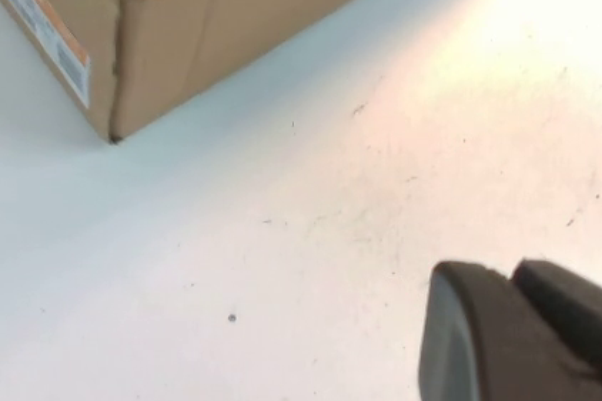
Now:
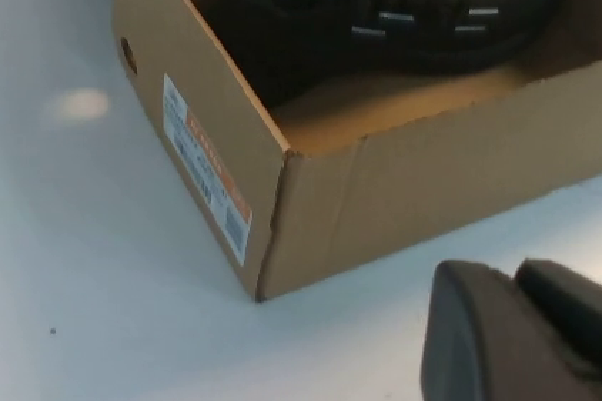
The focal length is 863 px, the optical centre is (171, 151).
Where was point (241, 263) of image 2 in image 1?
[85, 104]
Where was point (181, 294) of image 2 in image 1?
[19, 150]
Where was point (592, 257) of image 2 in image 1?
[484, 19]
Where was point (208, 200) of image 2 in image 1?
[32, 28]
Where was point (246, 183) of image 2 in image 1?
[75, 22]
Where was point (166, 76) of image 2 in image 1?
out of view
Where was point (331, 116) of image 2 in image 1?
out of view
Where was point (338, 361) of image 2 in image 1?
[214, 199]
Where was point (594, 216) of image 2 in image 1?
out of view
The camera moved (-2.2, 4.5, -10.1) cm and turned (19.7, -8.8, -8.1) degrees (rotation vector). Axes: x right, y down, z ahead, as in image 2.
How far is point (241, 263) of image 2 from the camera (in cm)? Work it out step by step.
In image 1: (85, 104)
Lens distortion: small
Without the rotation = (85, 104) rotated by (-19.7, 8.8, 8.1) degrees = (204, 405)
Parallax in y = 405 - 263 = 142 px
Pixels from centre = 405 - 151 = 254 px
Depth = (focal length * move down - pixels from centre * move ahead) / parallax = (863 * 4.5 - 254 * (-10.1)) / 142 = (3883.5 - (-2565.4)) / 142 = 6448.9 / 142 = 45.4 cm
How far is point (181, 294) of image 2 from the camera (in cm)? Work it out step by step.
In image 1: (19, 150)
Lens distortion: small
Without the rotation = (19, 150) rotated by (-19.7, 8.8, 8.1) degrees = (129, 443)
Parallax in y = 443 - 294 = 149 px
Pixels from centre = 443 - 151 = 292 px
Depth = (focal length * move down - pixels from centre * move ahead) / parallax = (863 * 4.5 - 292 * (-10.1)) / 149 = (3883.5 - (-2949.2)) / 149 = 6832.7 / 149 = 45.9 cm
